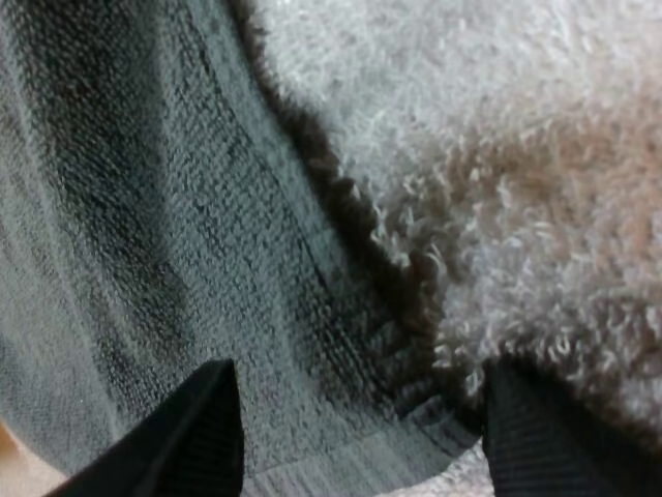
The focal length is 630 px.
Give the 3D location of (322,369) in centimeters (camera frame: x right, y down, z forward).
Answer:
(-0.4, 2.4, 13.8)

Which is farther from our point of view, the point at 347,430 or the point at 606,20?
the point at 347,430

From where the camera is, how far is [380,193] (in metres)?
0.127

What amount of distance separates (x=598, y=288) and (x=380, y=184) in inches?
1.77

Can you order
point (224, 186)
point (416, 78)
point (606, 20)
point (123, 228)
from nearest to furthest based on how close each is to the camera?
point (606, 20) → point (416, 78) → point (224, 186) → point (123, 228)

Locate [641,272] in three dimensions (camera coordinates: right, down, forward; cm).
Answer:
(4.8, 0.2, 10.0)

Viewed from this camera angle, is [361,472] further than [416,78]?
Yes

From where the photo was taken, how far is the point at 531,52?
0.329 ft

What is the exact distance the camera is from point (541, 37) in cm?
9.8

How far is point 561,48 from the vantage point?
9.7 cm

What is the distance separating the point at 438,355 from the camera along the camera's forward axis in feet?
0.426

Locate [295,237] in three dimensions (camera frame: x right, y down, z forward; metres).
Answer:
(-0.009, -0.004, 0.131)

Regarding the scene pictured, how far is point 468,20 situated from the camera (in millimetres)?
106

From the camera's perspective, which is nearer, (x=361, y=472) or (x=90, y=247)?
(x=361, y=472)

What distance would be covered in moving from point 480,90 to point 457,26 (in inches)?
0.45

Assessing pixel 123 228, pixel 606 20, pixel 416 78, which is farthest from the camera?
pixel 123 228

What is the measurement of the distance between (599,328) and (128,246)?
13.2cm

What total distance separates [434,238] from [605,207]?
33 millimetres

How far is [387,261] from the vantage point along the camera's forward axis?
13.0 centimetres

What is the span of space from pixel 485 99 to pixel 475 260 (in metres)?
0.030

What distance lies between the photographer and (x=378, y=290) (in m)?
0.121

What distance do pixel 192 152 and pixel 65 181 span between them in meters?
0.057

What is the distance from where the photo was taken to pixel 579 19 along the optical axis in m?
0.094
